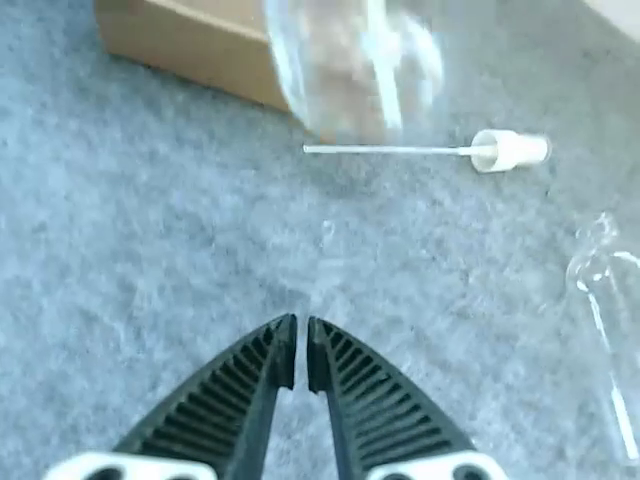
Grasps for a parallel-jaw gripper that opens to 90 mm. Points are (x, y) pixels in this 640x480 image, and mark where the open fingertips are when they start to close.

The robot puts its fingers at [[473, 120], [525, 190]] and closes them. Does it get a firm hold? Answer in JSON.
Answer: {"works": true}

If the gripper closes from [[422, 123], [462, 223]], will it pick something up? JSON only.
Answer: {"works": false, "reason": "misses"}

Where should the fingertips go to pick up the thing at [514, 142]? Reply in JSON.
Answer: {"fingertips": [[480, 115], [524, 209]]}

